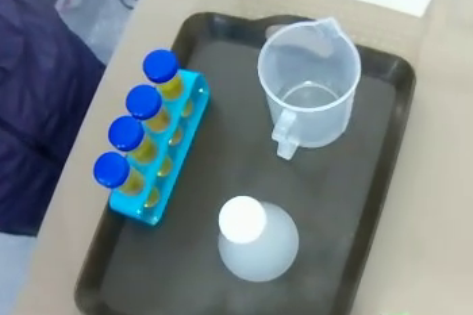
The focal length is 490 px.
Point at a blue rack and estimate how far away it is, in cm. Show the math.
Location: (130, 206)
Endpoints: (132, 216), (190, 72)
Apparent size = √((190 - 132)² + (216 - 72)²) = 155 px
True size ≈ 16.9 cm
Distance from the camera = focal length × true size / apparent size = 490 × 16.9 / 155 = 53.4 cm
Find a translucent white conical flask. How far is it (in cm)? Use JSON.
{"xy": [258, 237], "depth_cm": 39.5}
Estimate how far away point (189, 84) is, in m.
0.522
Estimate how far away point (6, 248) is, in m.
1.629
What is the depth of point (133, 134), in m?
0.460
